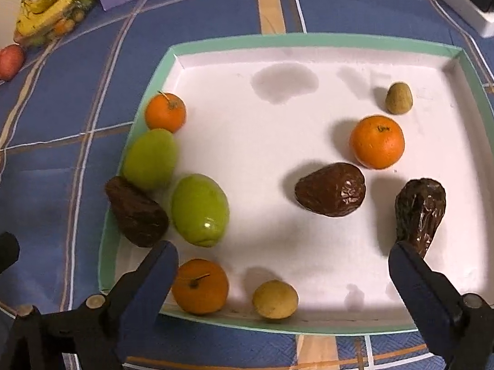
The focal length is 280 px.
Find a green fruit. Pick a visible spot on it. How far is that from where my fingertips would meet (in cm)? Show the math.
Where the fingertips would meet: at (283, 243), depth ~ 12.9 cm
Green fruit: at (201, 210), depth ~ 16.0 cm
Ahead = object depth - fingertip depth = 16.0 - 12.9 = 3.1 cm
Right of the fingertips ~ -4.9 cm
Down from the fingertips ~ -1.0 cm
Straight-line distance = sqrt(ahead**2 + right**2 + down**2) = sqrt(3.1**2 + (-4.9)**2 + (-1.0)**2) = 5.9 cm
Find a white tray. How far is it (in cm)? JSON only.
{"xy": [273, 106], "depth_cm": 22.7}
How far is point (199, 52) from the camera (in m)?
0.245
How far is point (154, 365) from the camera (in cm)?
14.1
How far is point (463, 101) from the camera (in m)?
0.212
